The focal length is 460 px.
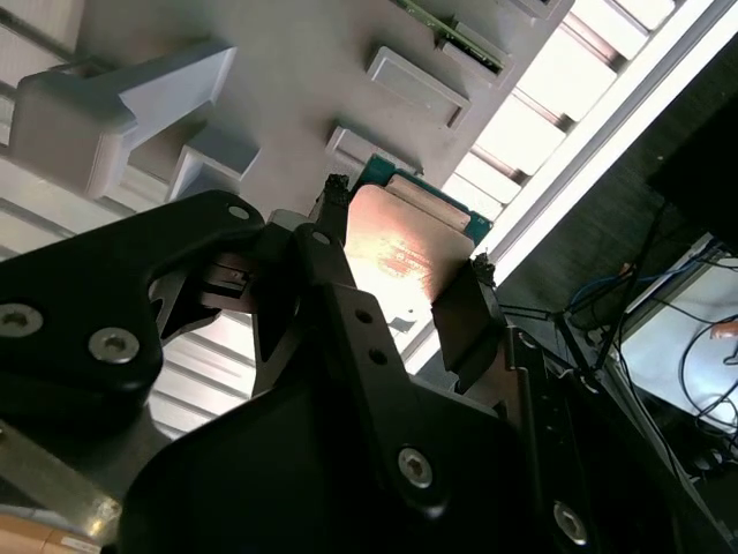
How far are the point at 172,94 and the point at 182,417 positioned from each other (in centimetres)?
32.0

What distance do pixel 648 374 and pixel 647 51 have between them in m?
1.357

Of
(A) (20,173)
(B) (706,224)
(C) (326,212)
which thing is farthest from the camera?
(B) (706,224)

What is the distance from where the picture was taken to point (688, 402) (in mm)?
1405

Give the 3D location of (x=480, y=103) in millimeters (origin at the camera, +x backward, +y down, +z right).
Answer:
(-257, -96, 64)

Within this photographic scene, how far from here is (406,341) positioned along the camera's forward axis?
0.362 metres

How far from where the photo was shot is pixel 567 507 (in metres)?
0.068

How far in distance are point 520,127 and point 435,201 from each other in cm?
16.3

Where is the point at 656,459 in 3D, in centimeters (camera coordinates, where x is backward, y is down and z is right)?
(-9.2, 3.8, 5.9)

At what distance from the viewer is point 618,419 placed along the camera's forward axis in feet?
0.329

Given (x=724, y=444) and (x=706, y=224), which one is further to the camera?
(x=724, y=444)

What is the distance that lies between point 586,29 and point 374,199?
19.0 cm

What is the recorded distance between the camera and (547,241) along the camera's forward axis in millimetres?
1283

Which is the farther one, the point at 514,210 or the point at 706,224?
the point at 706,224

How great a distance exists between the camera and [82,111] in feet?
0.424

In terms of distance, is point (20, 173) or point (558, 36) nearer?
point (558, 36)

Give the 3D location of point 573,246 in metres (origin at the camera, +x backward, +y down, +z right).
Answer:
(-1.287, -0.080, 0.583)

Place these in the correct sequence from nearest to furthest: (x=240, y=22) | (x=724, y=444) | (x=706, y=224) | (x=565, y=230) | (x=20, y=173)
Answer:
(x=240, y=22) → (x=20, y=173) → (x=706, y=224) → (x=565, y=230) → (x=724, y=444)

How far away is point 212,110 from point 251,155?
34mm

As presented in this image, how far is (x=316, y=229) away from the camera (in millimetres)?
114

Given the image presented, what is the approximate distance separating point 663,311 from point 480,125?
1208 millimetres

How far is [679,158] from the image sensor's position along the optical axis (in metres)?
1.099

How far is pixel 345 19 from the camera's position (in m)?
0.237
